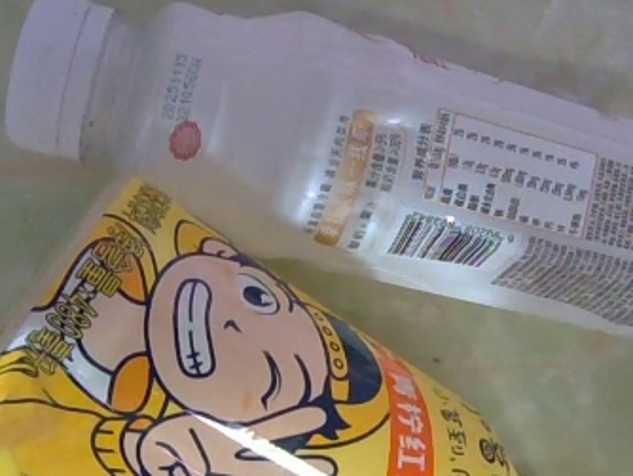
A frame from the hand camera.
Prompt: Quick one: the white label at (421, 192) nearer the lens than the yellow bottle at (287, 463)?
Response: no

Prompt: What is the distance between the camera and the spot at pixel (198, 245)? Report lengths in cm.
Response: 16.4cm

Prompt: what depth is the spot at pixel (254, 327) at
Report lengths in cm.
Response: 16.0cm

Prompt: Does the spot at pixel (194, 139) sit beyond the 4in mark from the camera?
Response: yes

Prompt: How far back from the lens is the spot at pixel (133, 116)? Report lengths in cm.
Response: 17.9cm

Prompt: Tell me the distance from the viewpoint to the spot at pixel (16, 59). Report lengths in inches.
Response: 7.1in

